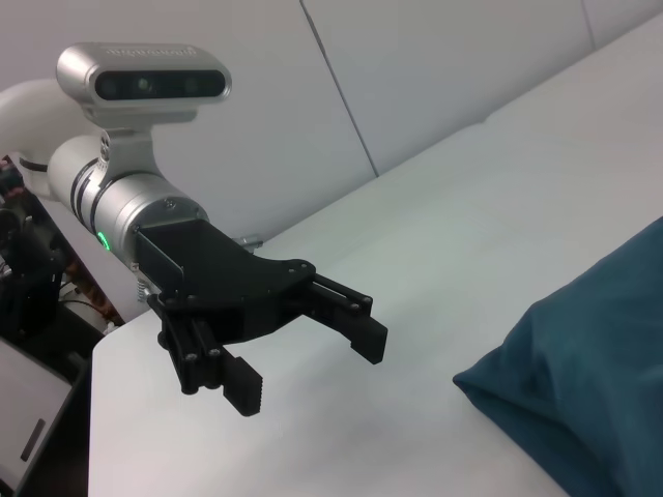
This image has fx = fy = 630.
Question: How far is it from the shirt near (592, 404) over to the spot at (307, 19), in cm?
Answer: about 61.6 cm

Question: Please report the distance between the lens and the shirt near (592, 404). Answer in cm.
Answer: about 34.7 cm

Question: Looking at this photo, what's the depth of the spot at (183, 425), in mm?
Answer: about 536 mm

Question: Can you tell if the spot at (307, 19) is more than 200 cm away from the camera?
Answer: no

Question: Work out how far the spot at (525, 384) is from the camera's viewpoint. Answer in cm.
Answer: about 38.3 cm

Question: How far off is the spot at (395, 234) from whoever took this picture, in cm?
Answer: about 68.3 cm

